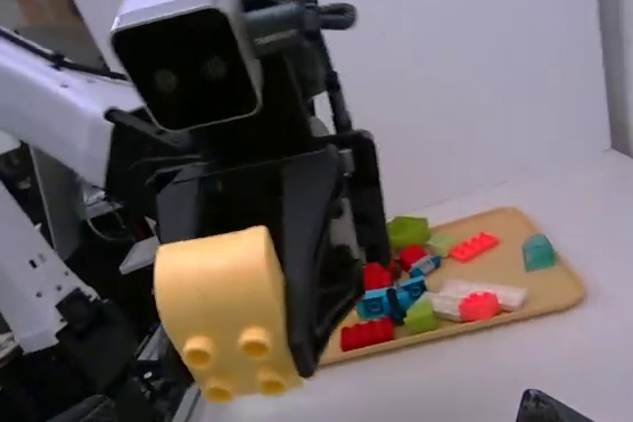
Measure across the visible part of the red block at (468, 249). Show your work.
True size ≈ 6.6 cm
Endpoints: (454, 257), (493, 236)
Size in pixels = √((493 - 454)² + (257 - 236)²) = 44 px
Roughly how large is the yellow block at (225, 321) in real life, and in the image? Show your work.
True size ≈ 4.7 cm
Endpoints: (209, 238), (240, 395)
Size in pixels = √((240 - 209)² + (395 - 238)²) = 160 px
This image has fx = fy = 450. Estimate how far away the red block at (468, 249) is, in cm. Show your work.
Distance from the camera = focal length · true size / size in pixels = 450 · 6.6 / 44 = 67.5 cm
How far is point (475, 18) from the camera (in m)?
0.698
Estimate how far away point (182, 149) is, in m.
0.258
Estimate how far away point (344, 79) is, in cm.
74.5
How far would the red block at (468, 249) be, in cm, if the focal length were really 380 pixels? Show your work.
Distance from the camera = focal length · true size / size in pixels = 380 · 6.6 / 44 = 57.0 cm
